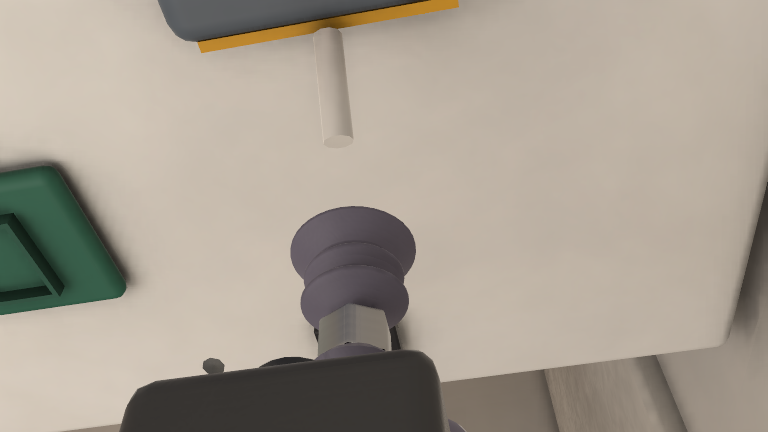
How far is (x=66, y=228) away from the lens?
0.385 m

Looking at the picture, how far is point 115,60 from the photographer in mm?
335

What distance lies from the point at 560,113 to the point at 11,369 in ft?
1.375

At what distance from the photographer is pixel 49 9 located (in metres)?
0.317

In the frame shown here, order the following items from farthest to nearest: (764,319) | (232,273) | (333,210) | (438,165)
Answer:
(764,319) > (232,273) > (438,165) > (333,210)

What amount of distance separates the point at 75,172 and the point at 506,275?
0.877 feet

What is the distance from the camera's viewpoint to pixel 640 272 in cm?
44.4

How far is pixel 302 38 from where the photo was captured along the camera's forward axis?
12.99 inches

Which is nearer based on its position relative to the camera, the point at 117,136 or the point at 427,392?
the point at 427,392

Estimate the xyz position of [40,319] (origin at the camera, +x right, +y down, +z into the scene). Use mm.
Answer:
(-231, 70, 456)

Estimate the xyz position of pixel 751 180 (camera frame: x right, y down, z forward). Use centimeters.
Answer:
(21.5, -2.1, 39.6)

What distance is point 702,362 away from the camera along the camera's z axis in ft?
2.003

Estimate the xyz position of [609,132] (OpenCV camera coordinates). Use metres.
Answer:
(0.124, -0.046, 0.371)

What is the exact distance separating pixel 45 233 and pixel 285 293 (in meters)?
0.147

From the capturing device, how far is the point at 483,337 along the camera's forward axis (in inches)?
18.98

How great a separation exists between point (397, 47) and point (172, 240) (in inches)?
7.28

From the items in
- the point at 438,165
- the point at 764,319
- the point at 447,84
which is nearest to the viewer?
the point at 447,84

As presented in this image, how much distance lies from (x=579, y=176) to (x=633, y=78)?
0.213 feet

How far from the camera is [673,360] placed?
0.695 m

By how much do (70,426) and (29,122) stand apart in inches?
11.41

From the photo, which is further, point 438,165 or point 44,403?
point 44,403

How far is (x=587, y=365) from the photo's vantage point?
102.8cm
